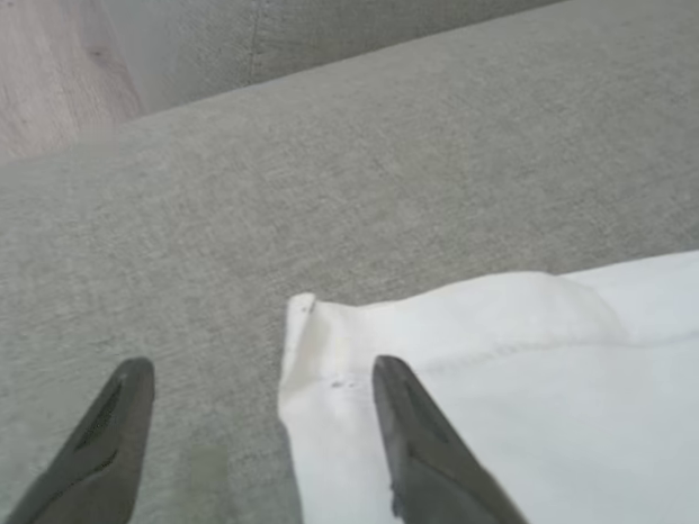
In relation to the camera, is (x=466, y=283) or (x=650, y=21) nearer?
(x=466, y=283)

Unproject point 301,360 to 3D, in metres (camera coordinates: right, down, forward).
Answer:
(-0.010, 0.021, 0.117)

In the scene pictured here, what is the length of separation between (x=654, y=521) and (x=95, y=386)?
116 mm

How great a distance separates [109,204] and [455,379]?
10.4 cm

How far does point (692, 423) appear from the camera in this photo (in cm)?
11.8

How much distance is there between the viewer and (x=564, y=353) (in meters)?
0.124

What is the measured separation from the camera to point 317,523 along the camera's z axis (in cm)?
9.7

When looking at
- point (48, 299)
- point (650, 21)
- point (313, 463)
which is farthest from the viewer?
point (650, 21)

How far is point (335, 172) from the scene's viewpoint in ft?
0.525

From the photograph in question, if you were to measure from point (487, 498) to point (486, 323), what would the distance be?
5.8cm

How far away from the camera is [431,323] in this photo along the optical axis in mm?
127

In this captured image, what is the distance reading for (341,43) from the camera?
0.310m

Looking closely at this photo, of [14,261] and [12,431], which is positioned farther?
[14,261]

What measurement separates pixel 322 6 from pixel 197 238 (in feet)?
0.667

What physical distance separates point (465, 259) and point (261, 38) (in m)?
0.219

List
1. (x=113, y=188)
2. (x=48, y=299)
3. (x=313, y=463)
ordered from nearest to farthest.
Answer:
1. (x=313, y=463)
2. (x=48, y=299)
3. (x=113, y=188)

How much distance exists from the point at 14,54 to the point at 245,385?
0.803 meters

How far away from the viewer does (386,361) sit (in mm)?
103

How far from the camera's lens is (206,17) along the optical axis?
31.8 cm

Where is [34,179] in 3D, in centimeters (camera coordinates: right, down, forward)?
(-9.6, -2.6, 15.9)

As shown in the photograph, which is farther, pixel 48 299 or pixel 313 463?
pixel 48 299

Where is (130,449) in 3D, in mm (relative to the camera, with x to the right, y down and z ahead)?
(-34, 29, 79)

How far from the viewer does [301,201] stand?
0.152 m
